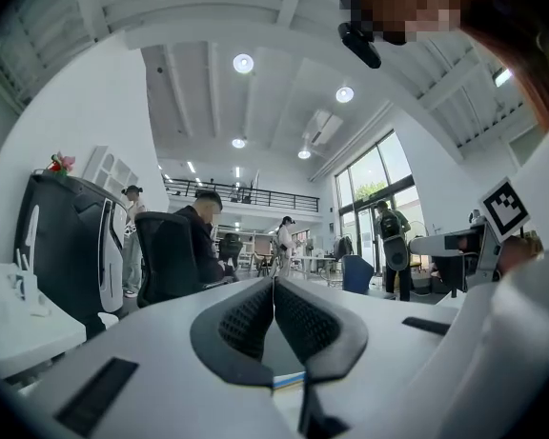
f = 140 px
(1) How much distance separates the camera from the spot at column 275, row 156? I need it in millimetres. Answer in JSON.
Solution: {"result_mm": 6800}
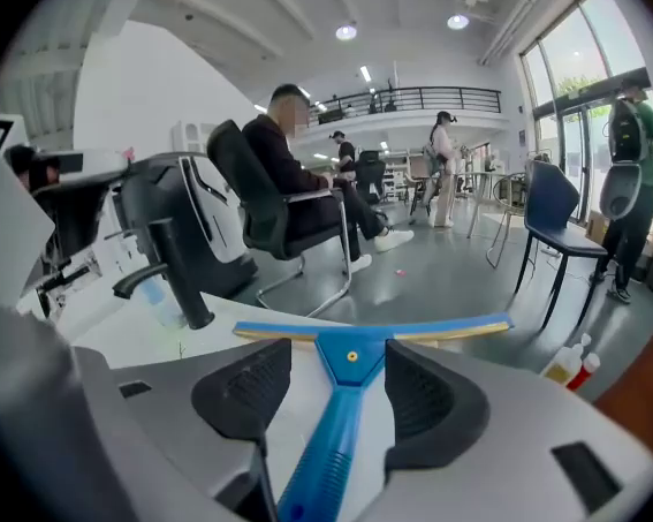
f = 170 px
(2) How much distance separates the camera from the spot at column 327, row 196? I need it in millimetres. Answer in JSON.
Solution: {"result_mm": 907}
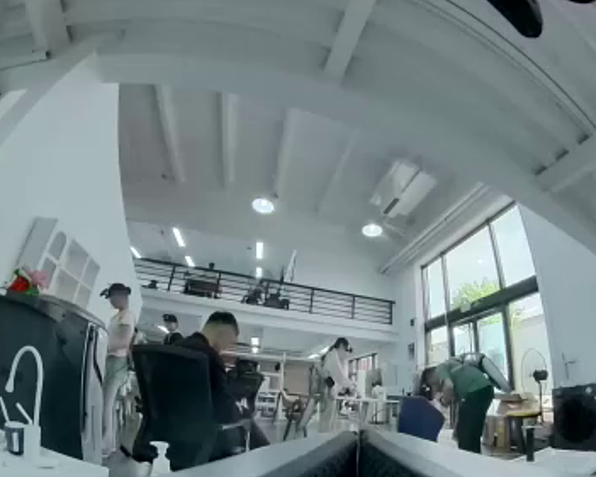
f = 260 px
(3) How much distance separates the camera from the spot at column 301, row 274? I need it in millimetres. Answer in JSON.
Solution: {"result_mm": 7370}
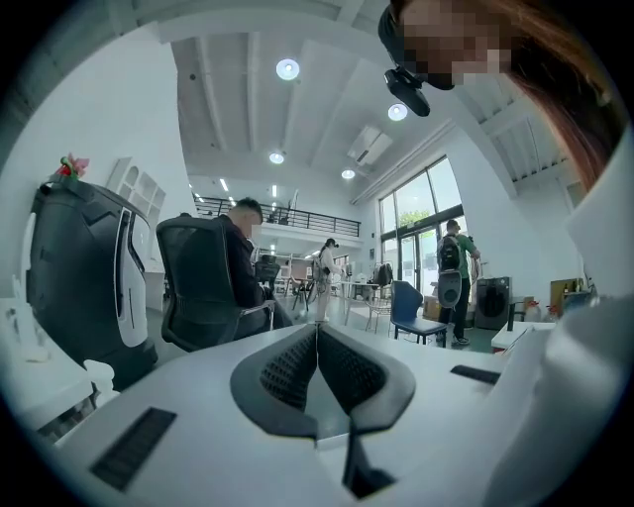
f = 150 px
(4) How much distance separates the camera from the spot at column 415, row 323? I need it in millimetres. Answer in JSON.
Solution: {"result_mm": 1226}
